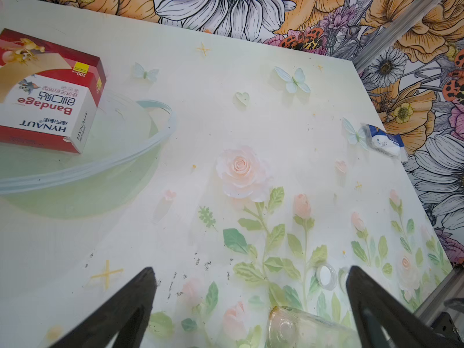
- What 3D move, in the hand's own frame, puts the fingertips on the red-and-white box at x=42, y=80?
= 271 mm left, 69 mm up, 208 mm forward
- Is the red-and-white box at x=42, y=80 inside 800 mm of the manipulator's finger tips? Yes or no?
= yes
